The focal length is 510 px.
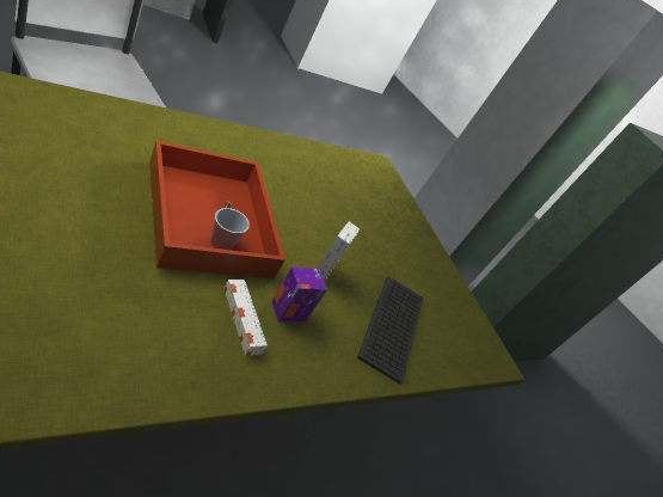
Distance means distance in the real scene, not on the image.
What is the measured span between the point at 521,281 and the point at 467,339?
2.224 feet

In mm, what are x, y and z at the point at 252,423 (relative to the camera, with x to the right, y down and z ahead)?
(-265, 590, 1766)

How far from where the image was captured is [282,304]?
126.0 centimetres

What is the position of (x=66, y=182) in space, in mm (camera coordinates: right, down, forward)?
(-647, -163, 1283)

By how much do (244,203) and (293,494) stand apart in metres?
0.930

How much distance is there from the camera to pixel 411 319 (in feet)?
4.865

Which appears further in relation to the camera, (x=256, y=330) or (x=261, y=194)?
(x=261, y=194)

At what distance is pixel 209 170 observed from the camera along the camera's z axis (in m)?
1.539

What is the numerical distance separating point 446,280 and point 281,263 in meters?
0.662

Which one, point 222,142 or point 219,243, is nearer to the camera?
point 219,243

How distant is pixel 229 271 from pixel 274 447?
748 mm

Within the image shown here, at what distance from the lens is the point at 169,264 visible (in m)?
1.227

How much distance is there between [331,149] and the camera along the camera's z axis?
6.605ft

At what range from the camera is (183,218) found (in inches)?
54.11

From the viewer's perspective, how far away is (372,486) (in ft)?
5.902

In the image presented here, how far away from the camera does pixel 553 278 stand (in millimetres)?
2056

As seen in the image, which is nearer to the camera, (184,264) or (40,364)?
(40,364)
